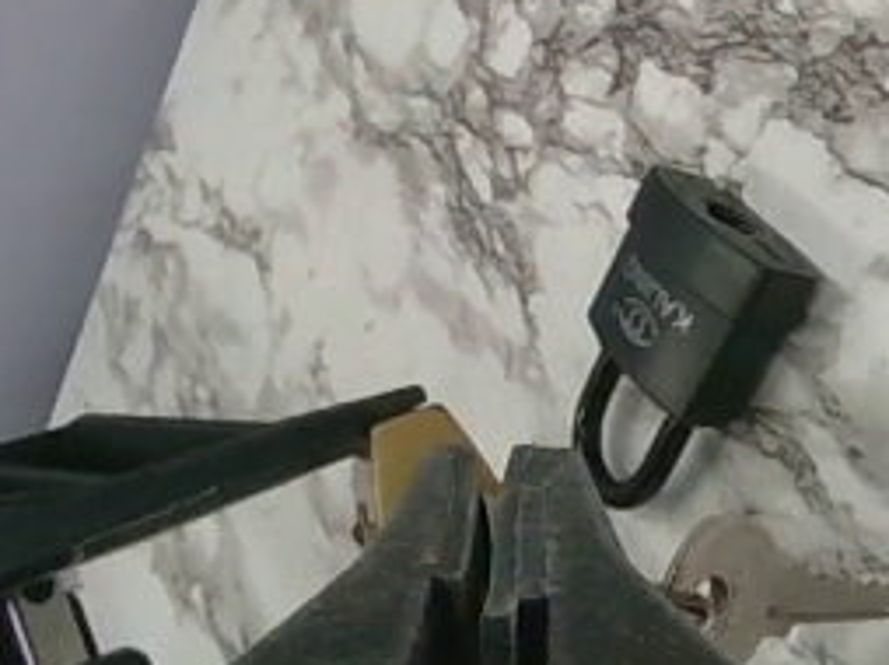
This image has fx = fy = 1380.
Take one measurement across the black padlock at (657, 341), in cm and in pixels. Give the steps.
Physical span ≈ 4.9 cm
Edge pixels: (594, 310), (754, 390)
Apparent span = √((754 − 594)² + (390 − 310)²) = 179 px
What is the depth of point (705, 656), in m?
0.086
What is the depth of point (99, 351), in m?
0.722
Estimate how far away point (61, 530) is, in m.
0.172
